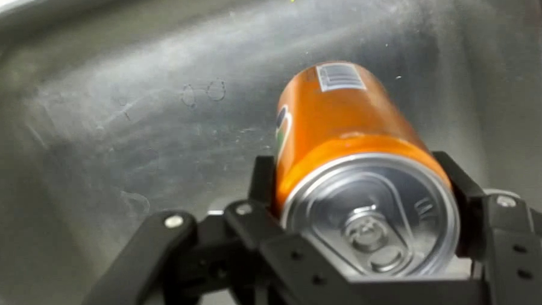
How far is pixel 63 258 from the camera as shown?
1.196 ft

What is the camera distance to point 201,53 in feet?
1.134

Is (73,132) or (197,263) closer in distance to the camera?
(197,263)

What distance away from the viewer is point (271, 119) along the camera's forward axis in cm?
36.8

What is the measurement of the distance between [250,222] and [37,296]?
0.272m

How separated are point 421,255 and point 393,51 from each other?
24.0cm

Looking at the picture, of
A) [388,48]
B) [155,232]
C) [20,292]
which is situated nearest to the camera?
[155,232]

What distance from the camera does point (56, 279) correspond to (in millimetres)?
349

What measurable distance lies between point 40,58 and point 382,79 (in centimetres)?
26.8

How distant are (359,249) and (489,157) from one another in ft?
0.847

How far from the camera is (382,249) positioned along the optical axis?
138 mm

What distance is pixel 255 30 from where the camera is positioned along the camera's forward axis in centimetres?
34.0

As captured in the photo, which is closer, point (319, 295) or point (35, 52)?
point (319, 295)

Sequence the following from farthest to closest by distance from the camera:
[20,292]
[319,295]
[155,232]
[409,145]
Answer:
[20,292]
[409,145]
[155,232]
[319,295]

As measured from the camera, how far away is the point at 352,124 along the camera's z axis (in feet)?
0.471

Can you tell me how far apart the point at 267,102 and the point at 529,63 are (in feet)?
0.611

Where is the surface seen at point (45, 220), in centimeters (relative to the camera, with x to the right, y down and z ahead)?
(-17.8, 5.3, 35.1)

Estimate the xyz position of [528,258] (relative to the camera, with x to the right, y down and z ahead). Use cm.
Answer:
(5.5, 2.3, 9.6)

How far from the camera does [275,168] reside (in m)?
0.156

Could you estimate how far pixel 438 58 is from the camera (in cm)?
34.5

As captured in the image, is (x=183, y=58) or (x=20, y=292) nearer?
(x=20, y=292)

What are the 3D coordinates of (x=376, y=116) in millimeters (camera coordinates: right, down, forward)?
(36, -12, 150)

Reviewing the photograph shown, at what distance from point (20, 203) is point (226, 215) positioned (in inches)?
10.52
